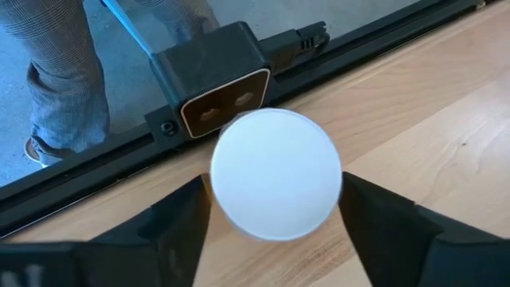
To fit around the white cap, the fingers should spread 1.7 inches.
